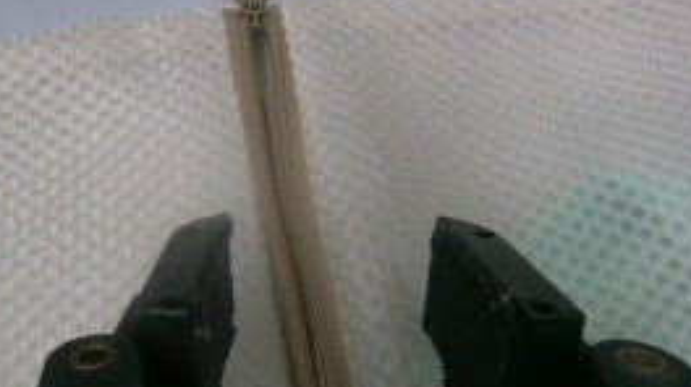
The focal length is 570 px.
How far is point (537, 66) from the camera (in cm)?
15.5
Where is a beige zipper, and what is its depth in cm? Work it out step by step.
Pixel: (297, 304)
Edge pixels: (270, 265), (324, 256)
Apparent size = sqrt((324 - 270)^2 + (265 - 256)^2) = 55 px
Real size: about 1.3 cm
Distance = focal length * real size / apparent size = 570 * 1.3 / 55 = 13.5 cm
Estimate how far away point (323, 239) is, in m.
0.135
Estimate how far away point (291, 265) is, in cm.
13.3
